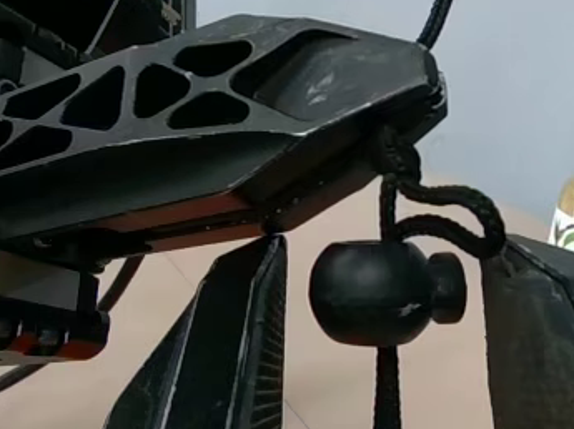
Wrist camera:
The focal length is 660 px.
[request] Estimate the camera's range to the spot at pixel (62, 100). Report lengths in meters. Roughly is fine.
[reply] 0.10 m
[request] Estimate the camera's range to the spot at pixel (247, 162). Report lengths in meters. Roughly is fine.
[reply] 0.09 m
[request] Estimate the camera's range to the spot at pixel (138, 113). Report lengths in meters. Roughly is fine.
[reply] 0.09 m
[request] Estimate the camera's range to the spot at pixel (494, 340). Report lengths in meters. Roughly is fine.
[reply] 0.09 m
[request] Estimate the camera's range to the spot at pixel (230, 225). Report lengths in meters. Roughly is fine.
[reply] 0.10 m
